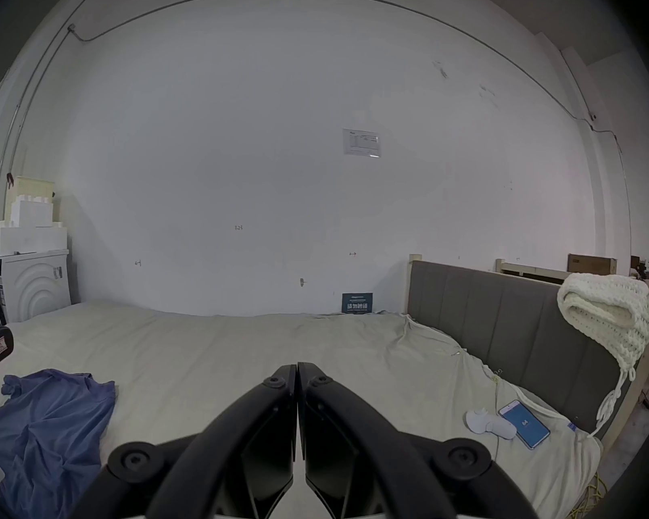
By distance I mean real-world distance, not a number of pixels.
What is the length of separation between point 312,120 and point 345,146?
0.243 metres

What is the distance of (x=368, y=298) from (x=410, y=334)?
1.402ft

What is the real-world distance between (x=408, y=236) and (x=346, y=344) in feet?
2.546

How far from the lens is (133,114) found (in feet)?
3.123

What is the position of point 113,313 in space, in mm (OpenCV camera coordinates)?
(-1094, 279, 828)

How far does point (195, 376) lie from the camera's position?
20.35 inches

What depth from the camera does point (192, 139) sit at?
1053mm

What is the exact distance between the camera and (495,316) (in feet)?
1.886

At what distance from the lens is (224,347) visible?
2.366 feet

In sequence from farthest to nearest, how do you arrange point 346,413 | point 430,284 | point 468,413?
point 430,284
point 468,413
point 346,413

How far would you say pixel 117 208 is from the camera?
39.30 inches

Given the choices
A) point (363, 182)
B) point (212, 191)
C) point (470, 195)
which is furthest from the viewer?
point (470, 195)

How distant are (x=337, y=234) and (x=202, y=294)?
80.5cm

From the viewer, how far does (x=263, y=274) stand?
117.3 cm

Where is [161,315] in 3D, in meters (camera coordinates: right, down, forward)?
(-0.833, 0.285, 0.951)

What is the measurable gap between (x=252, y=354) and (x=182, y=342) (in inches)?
11.32

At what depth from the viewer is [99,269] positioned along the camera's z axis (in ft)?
3.268

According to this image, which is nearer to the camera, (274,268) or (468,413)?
(468,413)

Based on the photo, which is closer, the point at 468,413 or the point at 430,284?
the point at 468,413

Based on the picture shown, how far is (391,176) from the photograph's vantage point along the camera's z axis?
4.100 ft

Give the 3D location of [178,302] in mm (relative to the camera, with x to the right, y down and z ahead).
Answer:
(-817, 240, 1102)

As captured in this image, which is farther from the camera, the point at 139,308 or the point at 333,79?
the point at 333,79

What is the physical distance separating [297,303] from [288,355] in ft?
1.659
